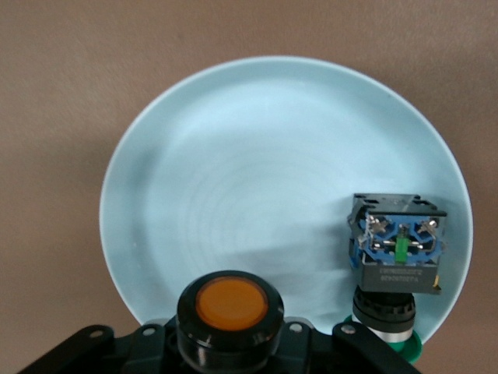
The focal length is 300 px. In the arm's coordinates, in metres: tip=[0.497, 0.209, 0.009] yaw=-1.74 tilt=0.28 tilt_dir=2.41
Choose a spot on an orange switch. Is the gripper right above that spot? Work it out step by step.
Orange switch: at (229, 305)
Spot straight below the gripper: (238, 287)
Error right in the image ≈ 0.010 m (measured in the arm's xy plane; from this camera angle, the point appears left of the landing spot)
Error up in the image ≈ 0.040 m (measured in the arm's xy plane; from this camera angle, the point appears below the landing spot)
Image right, in the arm's axes = (cos(yaw), sin(yaw)) = (cos(-1.74), sin(-1.74)) = (-0.168, -0.986)
Image up, in the arm's axes = (-sin(yaw), cos(yaw)) = (0.986, -0.168)
Move = error right × image right + error up × image up = 0.010 × (-0.168, -0.986) + 0.040 × (0.986, -0.168) = (0.038, -0.017) m
Target = tip + move = (0.497, 0.209) + (0.038, -0.017) = (0.535, 0.192) m
Length of the move = √(0.038² + (-0.017)²) = 0.042 m
Lined up (within 0.02 m)? 0.042 ≥ 0.02, so no
